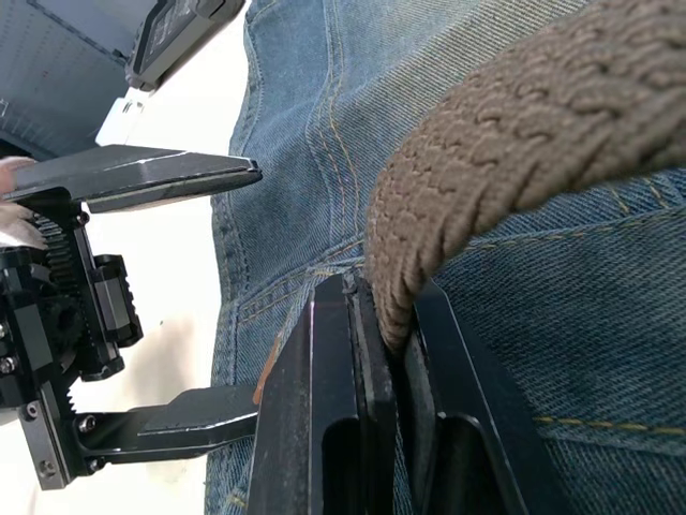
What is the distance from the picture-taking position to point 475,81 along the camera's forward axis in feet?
0.221

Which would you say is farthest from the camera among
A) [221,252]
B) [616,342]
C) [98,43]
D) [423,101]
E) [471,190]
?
[98,43]

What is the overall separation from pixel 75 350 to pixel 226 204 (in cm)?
10.3

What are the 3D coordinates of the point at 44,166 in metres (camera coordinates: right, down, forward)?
(-0.105, -0.030, 0.145)

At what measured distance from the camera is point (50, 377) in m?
0.134

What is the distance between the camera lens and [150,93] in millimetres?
545

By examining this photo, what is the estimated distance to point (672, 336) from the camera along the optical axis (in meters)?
0.078

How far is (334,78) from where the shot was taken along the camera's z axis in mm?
201

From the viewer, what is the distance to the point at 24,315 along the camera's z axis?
0.128 meters

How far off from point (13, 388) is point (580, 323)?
0.156 m

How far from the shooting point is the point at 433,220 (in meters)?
0.060

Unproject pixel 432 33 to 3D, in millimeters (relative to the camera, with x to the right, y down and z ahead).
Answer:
(34, -83, 158)

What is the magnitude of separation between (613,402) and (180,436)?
123 millimetres

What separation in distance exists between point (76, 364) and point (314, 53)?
19.0 cm

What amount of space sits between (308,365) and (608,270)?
68mm

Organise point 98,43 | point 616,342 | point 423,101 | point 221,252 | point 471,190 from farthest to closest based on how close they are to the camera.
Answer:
point 98,43 > point 221,252 > point 423,101 > point 616,342 > point 471,190

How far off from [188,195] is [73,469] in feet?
0.318

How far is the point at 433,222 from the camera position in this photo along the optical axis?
0.060 metres

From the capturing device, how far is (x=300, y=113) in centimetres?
20.6

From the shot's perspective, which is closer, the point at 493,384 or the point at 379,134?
the point at 493,384

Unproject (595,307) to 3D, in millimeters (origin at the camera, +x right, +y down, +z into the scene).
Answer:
(53, 11, 87)

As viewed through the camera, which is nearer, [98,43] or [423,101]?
[423,101]

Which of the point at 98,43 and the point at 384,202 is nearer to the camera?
the point at 384,202
